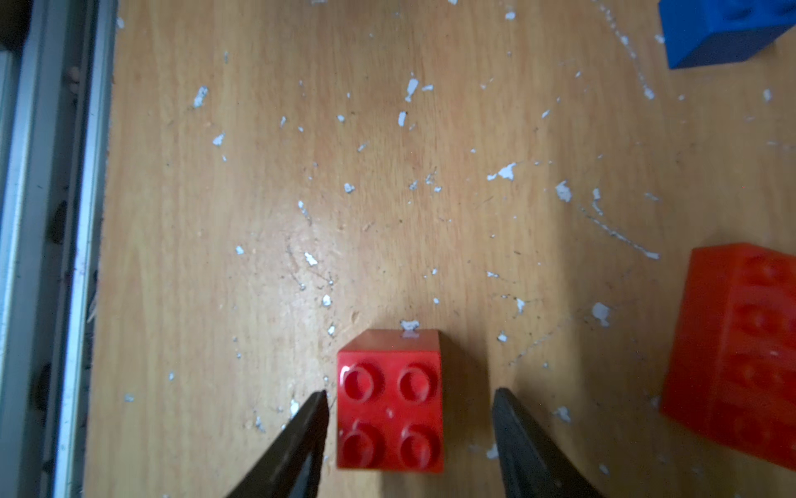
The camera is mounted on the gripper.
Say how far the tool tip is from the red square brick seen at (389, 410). 1.7 cm.
